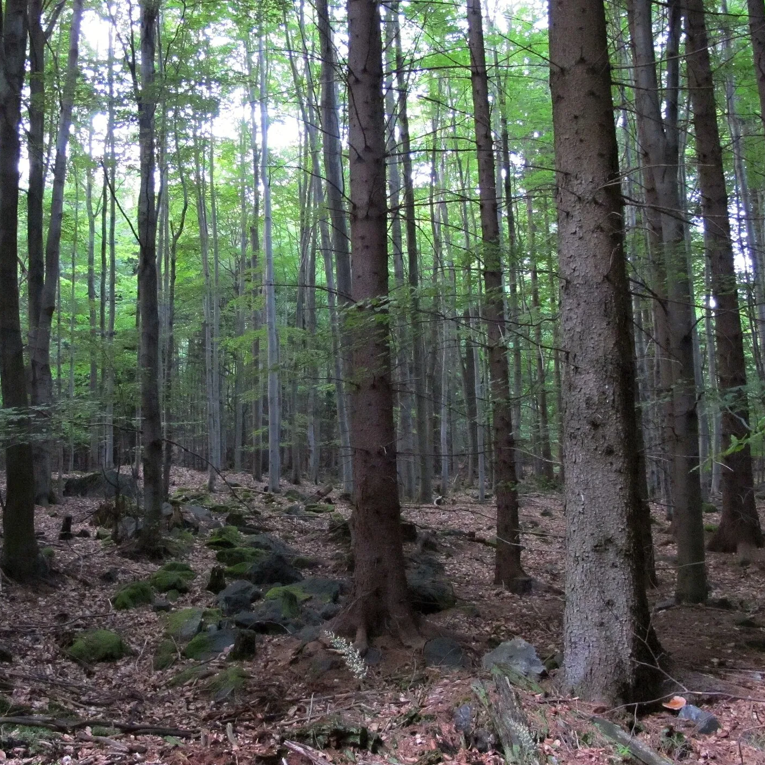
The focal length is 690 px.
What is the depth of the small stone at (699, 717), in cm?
368.4
